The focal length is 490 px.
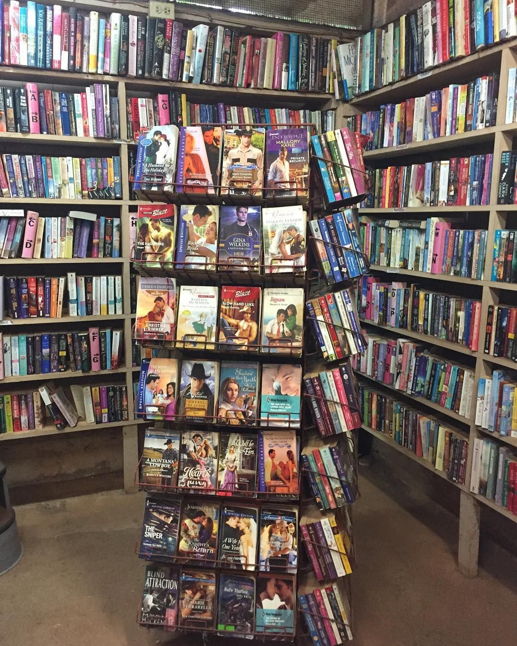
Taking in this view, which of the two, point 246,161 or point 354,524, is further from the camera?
point 354,524

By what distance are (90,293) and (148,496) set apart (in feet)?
4.45

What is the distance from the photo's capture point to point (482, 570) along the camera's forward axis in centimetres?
226

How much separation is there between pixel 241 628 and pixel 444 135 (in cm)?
219

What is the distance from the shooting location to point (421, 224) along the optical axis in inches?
95.3

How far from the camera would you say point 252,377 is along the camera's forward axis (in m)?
1.63

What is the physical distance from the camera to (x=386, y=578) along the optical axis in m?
2.20

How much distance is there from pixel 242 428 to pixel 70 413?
1.33 m

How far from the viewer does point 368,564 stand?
2285 millimetres

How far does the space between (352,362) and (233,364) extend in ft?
4.99

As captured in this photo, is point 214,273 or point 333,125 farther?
point 333,125

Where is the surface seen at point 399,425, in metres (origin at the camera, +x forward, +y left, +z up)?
(2.65, -0.77, -0.56)

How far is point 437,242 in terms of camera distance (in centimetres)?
235

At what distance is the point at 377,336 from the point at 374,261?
1.47 feet

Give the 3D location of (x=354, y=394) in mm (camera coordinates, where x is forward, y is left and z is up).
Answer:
(1694, -333, -246)

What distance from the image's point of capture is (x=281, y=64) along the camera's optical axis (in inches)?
107

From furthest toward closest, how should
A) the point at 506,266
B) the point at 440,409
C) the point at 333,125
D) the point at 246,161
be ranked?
the point at 333,125 → the point at 440,409 → the point at 506,266 → the point at 246,161

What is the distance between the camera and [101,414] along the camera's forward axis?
2.77 meters

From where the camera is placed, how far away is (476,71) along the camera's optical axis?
226 cm

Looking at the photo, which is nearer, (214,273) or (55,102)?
(214,273)

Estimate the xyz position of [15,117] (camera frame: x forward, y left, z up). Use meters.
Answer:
(2.43, 1.21, 1.02)

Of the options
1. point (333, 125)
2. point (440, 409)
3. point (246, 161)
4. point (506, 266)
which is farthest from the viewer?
point (333, 125)

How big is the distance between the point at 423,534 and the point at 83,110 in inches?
110
